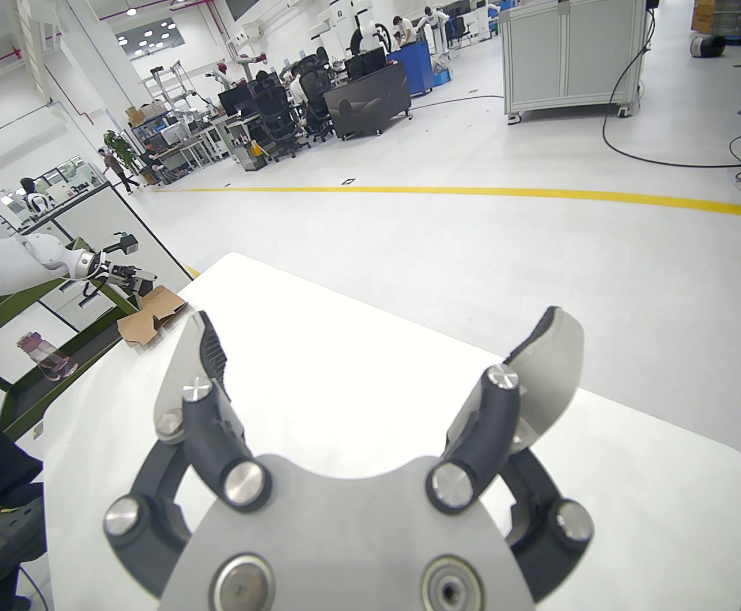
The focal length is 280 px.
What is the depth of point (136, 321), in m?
0.609
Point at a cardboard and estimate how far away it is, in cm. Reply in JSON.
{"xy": [140, 327], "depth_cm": 59.1}
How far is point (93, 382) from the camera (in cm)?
56.2
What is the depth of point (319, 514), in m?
0.053
